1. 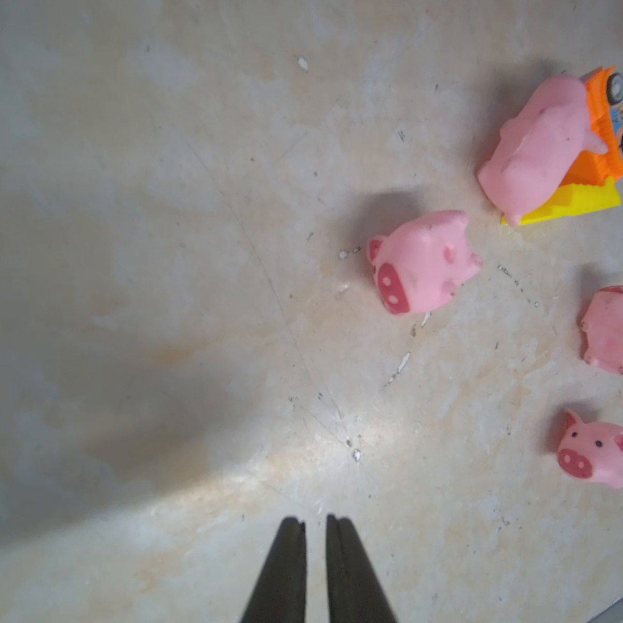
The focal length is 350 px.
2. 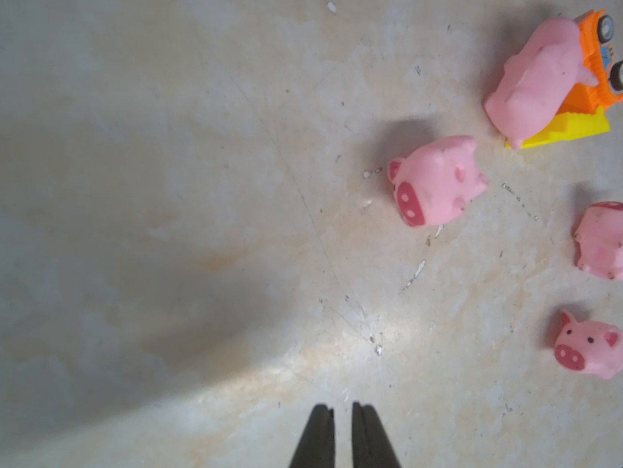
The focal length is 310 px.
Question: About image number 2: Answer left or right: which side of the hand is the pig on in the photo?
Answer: right

